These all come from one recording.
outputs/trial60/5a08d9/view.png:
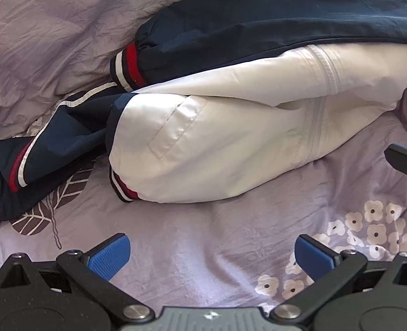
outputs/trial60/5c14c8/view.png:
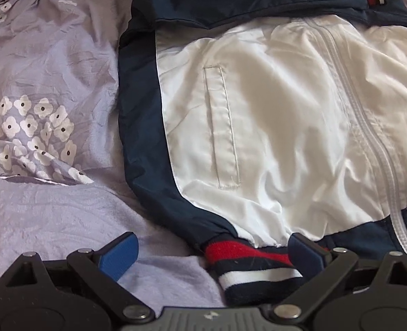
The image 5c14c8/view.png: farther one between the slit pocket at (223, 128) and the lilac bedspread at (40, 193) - The slit pocket.
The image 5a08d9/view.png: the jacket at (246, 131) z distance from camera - 23.5 cm.
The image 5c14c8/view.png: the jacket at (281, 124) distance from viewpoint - 22.0 cm.
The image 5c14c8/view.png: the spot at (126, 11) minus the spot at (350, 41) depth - 6.9 cm.
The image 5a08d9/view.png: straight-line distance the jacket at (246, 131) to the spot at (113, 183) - 17.9 cm.
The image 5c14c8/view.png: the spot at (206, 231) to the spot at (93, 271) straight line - 9.9 cm.
